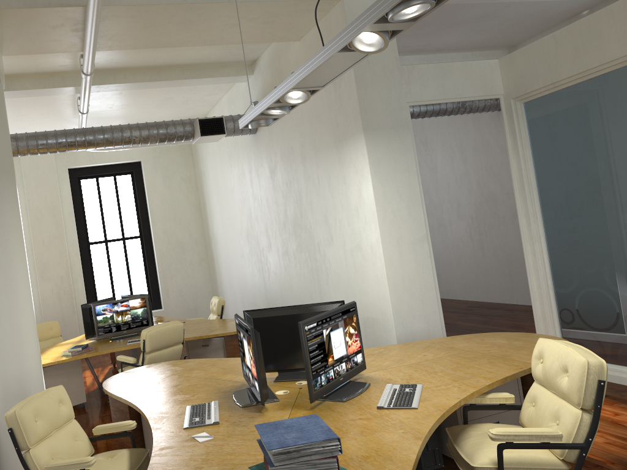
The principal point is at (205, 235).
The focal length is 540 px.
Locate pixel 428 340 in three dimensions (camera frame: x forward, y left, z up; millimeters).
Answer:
(4792, -1976, -932)

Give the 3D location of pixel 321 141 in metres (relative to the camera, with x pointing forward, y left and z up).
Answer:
(6.35, -1.36, 1.10)

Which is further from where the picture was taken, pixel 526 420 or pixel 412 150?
pixel 412 150

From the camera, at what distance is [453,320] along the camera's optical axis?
30.2ft

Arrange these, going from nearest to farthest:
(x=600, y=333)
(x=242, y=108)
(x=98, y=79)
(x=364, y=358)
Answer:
(x=364, y=358)
(x=600, y=333)
(x=98, y=79)
(x=242, y=108)

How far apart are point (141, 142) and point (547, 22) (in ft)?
20.9

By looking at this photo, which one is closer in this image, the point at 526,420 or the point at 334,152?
the point at 526,420

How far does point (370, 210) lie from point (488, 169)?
5.84 m

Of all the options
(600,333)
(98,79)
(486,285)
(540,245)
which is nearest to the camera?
(600,333)

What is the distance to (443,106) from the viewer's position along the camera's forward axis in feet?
29.7

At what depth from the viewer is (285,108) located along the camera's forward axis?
14.6 feet

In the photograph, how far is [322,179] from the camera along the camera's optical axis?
6445 millimetres

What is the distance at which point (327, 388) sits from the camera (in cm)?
351

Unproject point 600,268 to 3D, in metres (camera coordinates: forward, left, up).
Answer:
(5.22, -3.80, -0.33)

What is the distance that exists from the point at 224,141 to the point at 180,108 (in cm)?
101

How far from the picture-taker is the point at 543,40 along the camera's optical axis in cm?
539

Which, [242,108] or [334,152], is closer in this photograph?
[334,152]

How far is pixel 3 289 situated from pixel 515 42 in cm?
882

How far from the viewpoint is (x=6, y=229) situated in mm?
4890

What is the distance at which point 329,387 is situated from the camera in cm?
353

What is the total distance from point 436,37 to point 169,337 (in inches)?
233

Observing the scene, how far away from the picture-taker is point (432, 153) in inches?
452

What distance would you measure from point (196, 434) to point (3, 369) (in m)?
2.31
